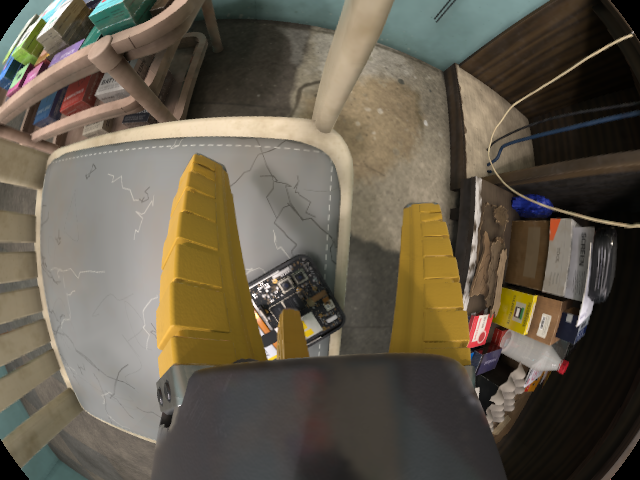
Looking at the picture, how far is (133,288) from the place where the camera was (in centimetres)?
16.0

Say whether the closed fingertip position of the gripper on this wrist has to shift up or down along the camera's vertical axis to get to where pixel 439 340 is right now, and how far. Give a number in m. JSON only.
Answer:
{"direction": "down", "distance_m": 0.029}

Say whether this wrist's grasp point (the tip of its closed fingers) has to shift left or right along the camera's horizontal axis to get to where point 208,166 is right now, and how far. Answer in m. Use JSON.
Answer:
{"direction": "left", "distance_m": 0.042}

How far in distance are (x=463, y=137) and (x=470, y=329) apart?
619 millimetres

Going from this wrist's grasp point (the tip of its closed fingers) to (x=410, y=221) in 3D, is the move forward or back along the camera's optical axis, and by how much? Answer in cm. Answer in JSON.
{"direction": "back", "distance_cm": 2.6}

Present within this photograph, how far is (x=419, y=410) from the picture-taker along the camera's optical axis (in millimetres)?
23

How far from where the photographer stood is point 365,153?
2.085 ft

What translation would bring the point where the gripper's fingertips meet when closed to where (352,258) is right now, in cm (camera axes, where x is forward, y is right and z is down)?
(50.8, 10.1, 5.2)

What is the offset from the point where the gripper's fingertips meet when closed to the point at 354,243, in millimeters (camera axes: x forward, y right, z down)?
(507, 106, 9)

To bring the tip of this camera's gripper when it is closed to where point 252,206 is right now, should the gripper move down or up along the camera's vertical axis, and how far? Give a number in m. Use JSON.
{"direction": "up", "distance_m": 0.028}

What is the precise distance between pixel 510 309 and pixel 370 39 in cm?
72.0

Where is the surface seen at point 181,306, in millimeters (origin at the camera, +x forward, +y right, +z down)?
(42, -30, 14)

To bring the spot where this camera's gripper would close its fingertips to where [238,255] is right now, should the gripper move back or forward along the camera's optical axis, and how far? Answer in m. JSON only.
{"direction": "back", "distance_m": 0.065}

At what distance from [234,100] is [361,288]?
0.680 metres

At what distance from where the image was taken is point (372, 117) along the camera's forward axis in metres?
0.634

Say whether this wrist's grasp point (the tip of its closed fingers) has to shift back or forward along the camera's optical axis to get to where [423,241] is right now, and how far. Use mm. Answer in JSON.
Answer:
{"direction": "back", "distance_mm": 43}

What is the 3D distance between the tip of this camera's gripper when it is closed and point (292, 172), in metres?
0.076

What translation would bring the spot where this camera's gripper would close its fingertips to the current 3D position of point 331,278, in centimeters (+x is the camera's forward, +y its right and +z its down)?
(6.3, 1.8, 3.3)

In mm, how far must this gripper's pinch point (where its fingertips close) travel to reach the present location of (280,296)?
70

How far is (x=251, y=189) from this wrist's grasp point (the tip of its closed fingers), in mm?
77
